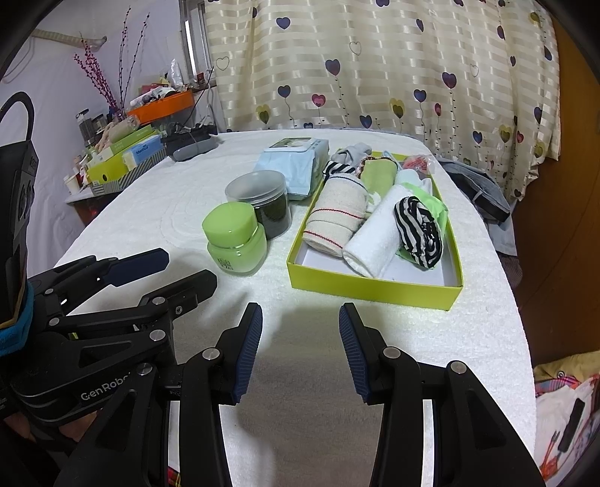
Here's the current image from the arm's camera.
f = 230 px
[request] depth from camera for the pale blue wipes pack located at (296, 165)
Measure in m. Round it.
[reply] Around 0.28m.
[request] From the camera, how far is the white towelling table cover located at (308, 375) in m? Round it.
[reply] Around 0.15m.
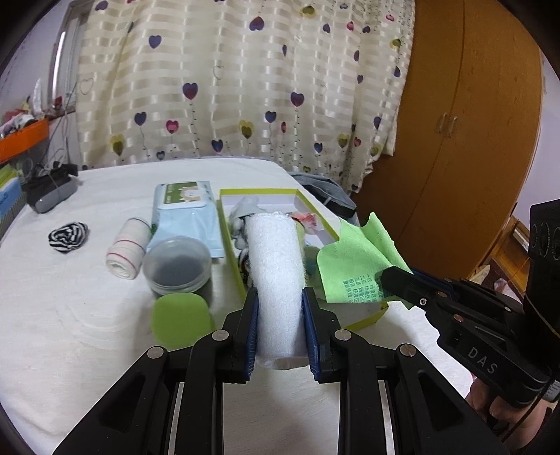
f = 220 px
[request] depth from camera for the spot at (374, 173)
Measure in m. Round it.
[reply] Around 1.01m.
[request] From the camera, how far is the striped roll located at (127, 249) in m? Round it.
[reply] Around 0.20m.
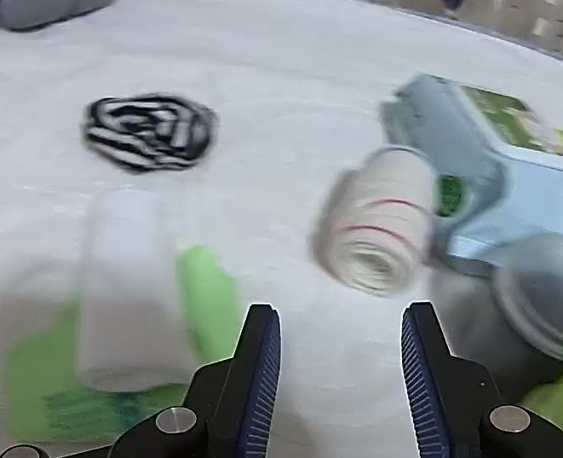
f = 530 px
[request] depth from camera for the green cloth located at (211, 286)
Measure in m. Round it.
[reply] Around 0.23m.
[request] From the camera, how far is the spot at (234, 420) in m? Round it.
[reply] Around 0.08m.
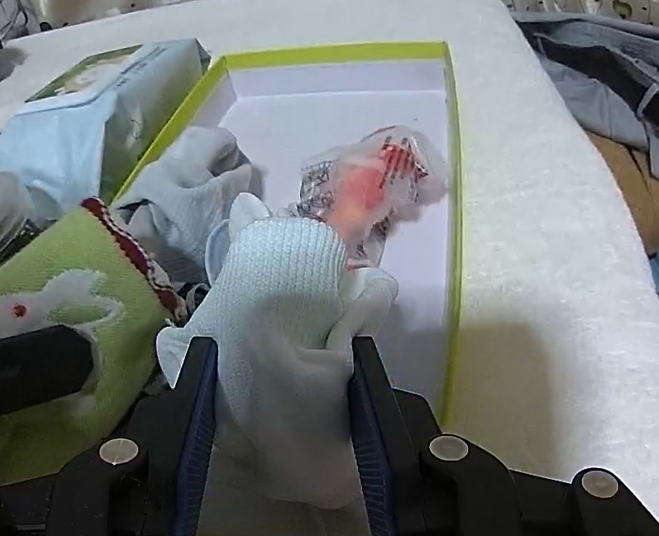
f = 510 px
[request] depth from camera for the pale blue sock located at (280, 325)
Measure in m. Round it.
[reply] Around 0.11m.
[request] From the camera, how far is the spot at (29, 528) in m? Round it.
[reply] Around 0.06m.
